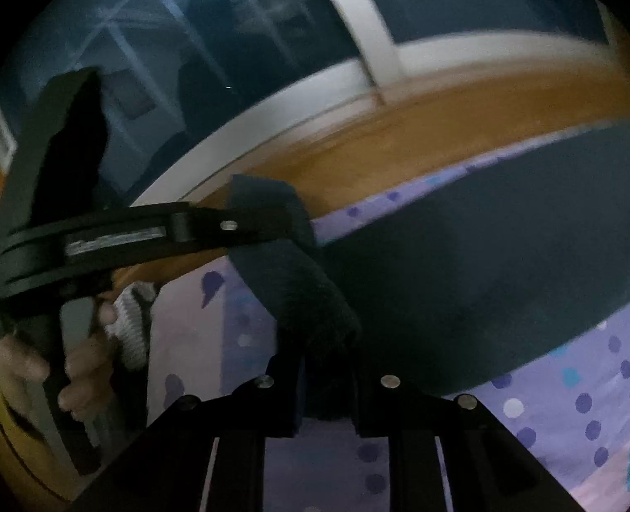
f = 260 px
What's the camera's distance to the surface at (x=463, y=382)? ~122 millimeters
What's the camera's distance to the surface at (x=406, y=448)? ~52 millimeters
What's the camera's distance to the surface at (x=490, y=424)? ~53 millimeters
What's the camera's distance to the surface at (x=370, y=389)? ~83 millimeters
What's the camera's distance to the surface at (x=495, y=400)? ~103 millimeters
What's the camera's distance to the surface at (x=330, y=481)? ~114 millimeters
